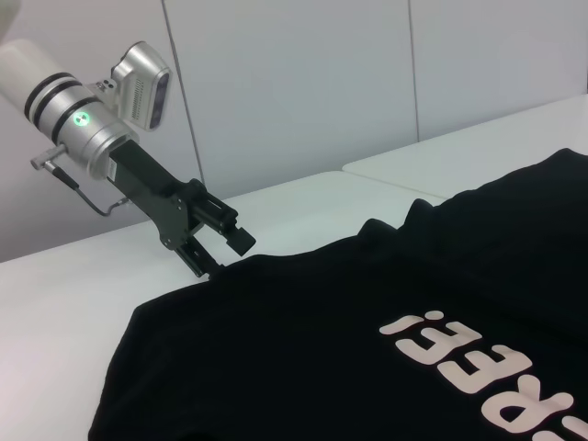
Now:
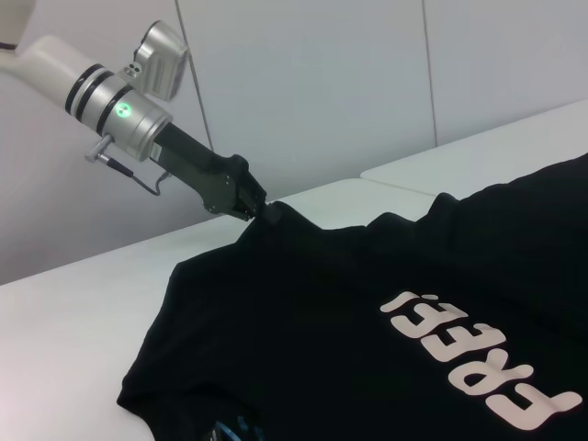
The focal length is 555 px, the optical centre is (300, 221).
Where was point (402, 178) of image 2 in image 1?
[386, 173]
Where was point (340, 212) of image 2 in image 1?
[323, 207]
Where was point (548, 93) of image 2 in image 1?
[529, 89]
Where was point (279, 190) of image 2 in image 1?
[263, 184]
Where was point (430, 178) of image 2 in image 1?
[413, 173]
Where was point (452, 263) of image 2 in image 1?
[434, 258]
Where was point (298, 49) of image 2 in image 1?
[281, 42]
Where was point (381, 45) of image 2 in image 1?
[365, 39]
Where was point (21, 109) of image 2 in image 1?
out of view
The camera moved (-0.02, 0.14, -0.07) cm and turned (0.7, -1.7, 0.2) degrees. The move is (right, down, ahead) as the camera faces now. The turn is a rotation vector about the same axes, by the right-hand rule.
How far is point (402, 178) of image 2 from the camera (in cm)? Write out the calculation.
Match in image 1: (386, 173)
Lens distortion: small
Without the rotation = (386, 173) rotated by (-0.7, 1.7, -0.2) degrees = (403, 179)
Shift in x = 403 - 402 = 1 px, too small to triangulate
Estimated depth ~ 83.0 cm
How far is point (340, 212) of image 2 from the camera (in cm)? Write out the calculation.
Match in image 1: (323, 207)
Lens distortion: small
Without the rotation = (323, 207) rotated by (-0.7, 1.7, -0.2) degrees = (339, 214)
Shift in y = 214 - 212 = 2 px, too small to triangulate
Estimated depth ~ 73.2 cm
